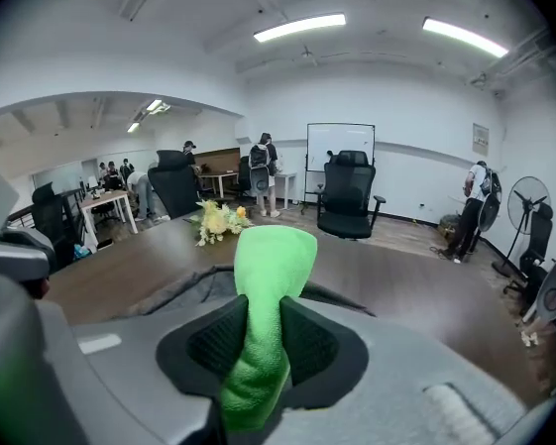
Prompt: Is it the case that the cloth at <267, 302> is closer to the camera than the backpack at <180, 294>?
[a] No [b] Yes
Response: b

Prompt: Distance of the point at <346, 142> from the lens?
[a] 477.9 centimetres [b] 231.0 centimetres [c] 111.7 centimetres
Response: b

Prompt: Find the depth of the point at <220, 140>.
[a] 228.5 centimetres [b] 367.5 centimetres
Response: b

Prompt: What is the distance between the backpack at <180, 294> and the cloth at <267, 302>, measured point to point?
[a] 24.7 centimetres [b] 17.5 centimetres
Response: b

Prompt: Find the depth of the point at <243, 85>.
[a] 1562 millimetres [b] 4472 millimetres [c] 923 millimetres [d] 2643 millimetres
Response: d

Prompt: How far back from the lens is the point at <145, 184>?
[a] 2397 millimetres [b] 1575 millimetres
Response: a

